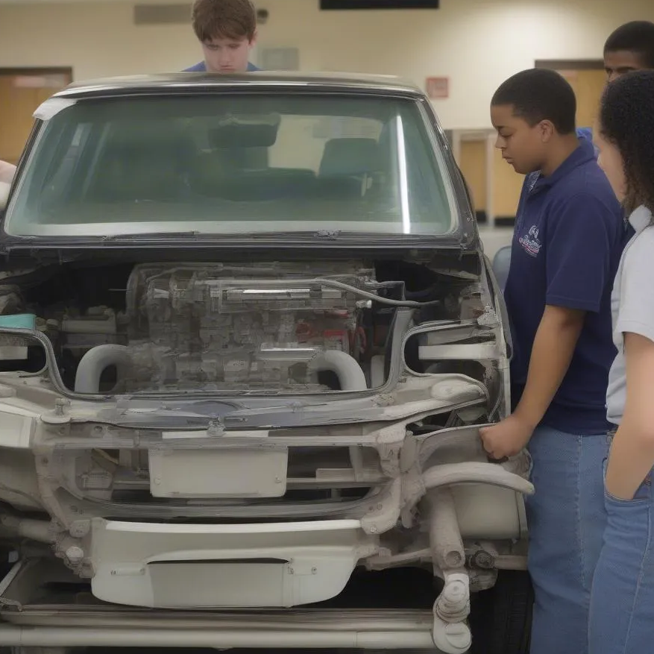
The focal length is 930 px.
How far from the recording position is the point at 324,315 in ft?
9.86

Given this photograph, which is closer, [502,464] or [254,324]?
[502,464]

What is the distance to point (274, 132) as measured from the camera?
3286 millimetres

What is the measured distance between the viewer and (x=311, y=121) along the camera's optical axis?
3224mm

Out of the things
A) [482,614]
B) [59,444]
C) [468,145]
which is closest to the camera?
[59,444]

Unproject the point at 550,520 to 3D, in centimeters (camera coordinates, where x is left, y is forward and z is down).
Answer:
(-59, 245, 51)

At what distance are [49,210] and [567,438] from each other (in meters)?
1.77

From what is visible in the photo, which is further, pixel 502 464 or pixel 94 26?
pixel 94 26

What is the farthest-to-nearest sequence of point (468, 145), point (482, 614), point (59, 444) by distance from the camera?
point (468, 145), point (482, 614), point (59, 444)

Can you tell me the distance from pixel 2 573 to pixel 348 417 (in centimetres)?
164

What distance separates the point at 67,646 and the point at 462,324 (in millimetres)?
1382

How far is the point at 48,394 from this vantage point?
8.01 ft

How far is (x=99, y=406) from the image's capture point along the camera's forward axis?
239cm

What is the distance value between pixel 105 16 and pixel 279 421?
1203 cm

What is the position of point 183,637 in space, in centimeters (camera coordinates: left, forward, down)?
(38, 242, 81)

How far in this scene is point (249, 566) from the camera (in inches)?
92.4

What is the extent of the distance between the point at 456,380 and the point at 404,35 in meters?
11.3

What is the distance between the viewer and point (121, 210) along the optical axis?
3.02 m

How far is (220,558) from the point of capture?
229cm

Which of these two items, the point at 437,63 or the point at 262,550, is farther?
the point at 437,63

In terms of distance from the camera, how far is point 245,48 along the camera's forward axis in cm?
380

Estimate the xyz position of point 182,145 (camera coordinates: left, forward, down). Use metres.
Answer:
(0.51, 3.27, -0.64)

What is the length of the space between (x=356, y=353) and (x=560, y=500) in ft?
3.00
